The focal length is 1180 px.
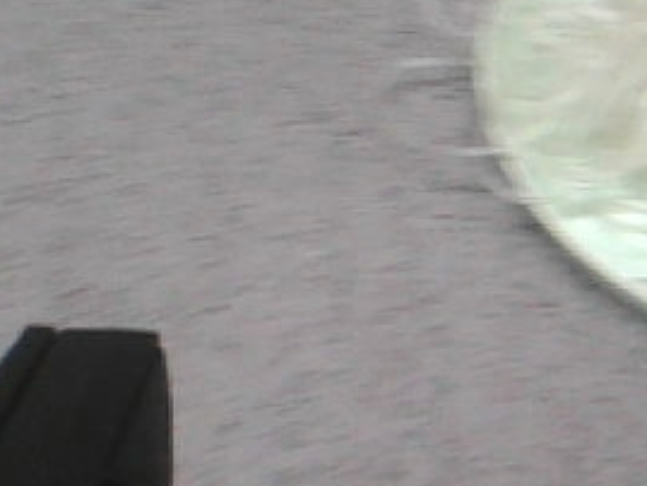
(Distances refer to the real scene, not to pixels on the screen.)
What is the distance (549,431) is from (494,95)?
3.76 inches

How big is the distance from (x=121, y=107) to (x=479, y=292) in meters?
0.12

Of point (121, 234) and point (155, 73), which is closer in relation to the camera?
point (121, 234)

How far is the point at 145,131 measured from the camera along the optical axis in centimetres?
35.6

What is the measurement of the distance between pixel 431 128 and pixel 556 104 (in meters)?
0.04

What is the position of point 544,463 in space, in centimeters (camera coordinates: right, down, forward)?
(5.4, 5.4, 29.1)

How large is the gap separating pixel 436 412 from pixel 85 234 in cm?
11.1

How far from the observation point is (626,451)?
291 mm

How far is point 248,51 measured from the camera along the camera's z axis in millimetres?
371

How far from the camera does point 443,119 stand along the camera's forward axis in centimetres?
35.2

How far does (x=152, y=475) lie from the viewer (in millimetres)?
107

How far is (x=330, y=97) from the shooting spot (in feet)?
1.18

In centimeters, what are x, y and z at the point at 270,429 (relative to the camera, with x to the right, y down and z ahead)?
(-1.3, 4.6, 30.1)

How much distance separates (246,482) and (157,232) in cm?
7.8

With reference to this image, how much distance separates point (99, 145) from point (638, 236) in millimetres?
158

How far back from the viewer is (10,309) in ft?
1.06

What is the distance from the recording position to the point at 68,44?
377mm

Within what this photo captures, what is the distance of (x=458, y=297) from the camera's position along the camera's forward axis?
1.043 feet

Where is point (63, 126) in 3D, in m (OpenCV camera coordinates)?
(-0.077, -0.035, 0.358)

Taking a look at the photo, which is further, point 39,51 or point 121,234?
point 39,51
